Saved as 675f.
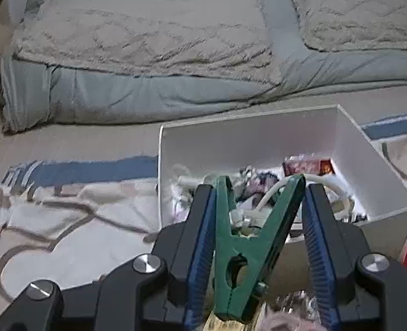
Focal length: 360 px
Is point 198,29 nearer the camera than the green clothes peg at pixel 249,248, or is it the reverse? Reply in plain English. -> The green clothes peg at pixel 249,248, by the look of it.
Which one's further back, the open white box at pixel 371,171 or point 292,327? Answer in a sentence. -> The more distant is the open white box at pixel 371,171.
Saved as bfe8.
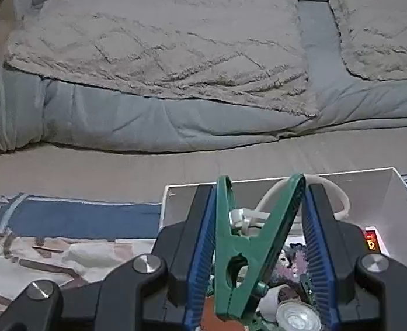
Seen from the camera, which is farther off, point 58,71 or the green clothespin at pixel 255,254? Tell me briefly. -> Point 58,71, I'd say.
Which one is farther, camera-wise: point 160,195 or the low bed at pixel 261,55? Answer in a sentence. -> That's the low bed at pixel 261,55.
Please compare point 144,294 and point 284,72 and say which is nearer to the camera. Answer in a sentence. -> I'd say point 144,294.
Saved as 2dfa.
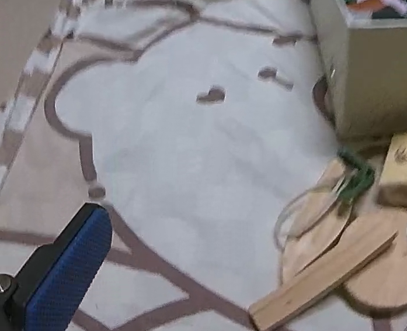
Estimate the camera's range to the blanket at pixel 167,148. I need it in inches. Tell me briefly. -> 11.5 inches or so.
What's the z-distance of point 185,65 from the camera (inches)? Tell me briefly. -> Somewhere near 13.9 inches.
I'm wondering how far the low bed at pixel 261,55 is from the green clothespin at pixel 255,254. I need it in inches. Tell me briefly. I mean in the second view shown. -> Looks like 27.9 inches.
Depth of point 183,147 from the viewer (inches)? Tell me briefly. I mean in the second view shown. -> 29.0 inches or so.
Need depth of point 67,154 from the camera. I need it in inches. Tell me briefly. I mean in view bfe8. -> Estimated at 28.4 inches.
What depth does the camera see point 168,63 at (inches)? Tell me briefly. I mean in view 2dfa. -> Approximately 14.0 inches.
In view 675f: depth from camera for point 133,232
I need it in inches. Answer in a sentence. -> That's 21.7 inches.
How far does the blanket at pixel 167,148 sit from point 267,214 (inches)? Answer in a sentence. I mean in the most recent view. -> The distance is about 3.9 inches.
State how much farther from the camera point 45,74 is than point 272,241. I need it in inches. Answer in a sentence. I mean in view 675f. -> My estimate is 26.6 inches.
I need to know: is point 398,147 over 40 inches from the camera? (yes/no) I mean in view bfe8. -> No.
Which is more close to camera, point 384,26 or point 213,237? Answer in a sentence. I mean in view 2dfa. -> It looks like point 384,26 is nearer.
